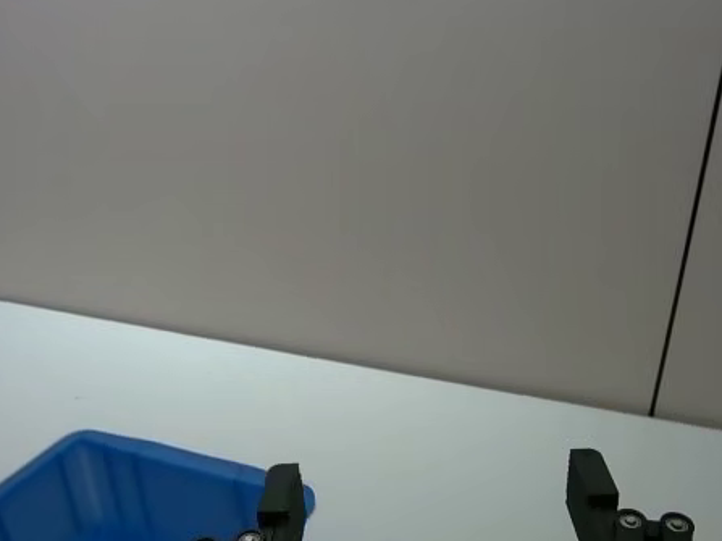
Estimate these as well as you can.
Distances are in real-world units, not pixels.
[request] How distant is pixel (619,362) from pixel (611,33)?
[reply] Just about 27.2 cm.
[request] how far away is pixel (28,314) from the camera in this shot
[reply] Depth: 75.8 cm.
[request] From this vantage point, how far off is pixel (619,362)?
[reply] Roughly 54.3 cm.
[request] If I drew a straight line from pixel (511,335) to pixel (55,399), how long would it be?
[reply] About 42.1 cm apart.
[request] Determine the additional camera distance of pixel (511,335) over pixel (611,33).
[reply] It's 11.2 cm farther away.
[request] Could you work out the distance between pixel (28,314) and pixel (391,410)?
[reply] approx 45.6 cm
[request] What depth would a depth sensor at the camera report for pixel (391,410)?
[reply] Close to 56.6 cm.
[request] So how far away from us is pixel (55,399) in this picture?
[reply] Estimated at 59.7 cm.
